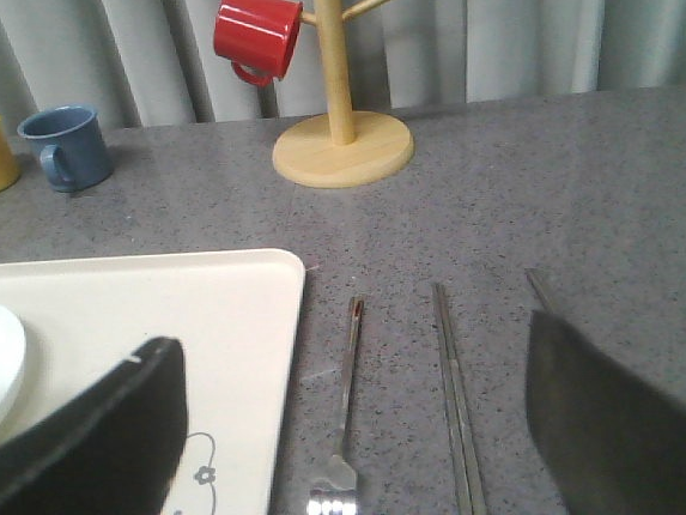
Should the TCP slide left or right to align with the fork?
left
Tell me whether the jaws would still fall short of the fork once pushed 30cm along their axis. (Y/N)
N
